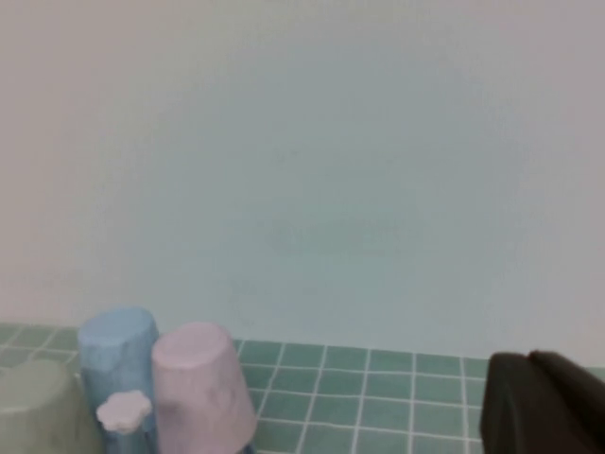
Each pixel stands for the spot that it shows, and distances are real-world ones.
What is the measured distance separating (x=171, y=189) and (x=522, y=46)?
13.02 inches

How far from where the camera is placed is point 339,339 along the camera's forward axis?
0.59 metres

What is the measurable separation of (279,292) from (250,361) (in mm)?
75

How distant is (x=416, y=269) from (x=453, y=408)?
5.04 inches

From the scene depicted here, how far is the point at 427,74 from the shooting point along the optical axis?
18.45 inches

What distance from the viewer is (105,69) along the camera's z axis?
1.691 ft

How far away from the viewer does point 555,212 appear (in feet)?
1.63

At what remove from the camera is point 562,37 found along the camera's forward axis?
1.422ft

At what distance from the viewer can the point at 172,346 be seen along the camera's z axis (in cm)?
38.9

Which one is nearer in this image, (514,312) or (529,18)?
(529,18)

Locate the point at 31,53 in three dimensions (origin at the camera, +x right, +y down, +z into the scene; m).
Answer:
(-0.239, -0.165, 0.524)

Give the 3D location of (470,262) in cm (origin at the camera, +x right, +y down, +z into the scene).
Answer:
(16.2, 2.6, 53.0)

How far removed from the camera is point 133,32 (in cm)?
49.3

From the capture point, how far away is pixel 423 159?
1.647 ft

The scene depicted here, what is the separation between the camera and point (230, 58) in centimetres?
49.7

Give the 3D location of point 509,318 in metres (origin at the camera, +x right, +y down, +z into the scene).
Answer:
(0.204, 0.079, 0.544)

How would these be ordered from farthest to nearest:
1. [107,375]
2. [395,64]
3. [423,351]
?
[423,351], [395,64], [107,375]

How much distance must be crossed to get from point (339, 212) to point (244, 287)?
13.3 cm

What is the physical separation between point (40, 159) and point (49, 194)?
0.04 meters

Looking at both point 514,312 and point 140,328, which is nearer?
point 140,328

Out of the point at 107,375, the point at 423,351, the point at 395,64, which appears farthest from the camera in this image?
the point at 423,351

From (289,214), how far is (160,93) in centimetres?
16.1
